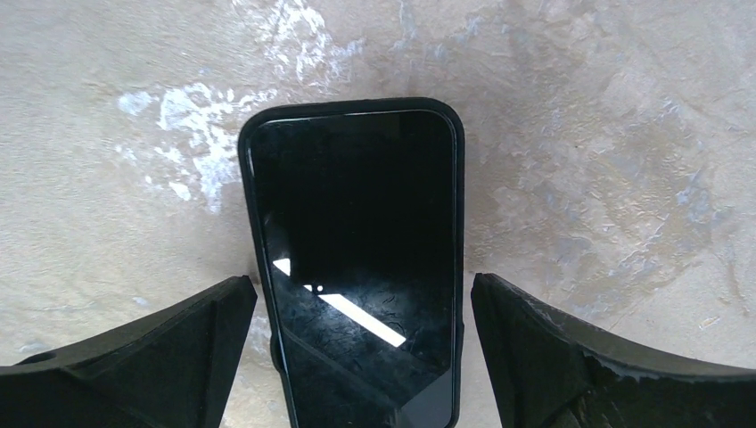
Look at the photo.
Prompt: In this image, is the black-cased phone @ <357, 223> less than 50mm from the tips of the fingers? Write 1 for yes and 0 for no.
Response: 1

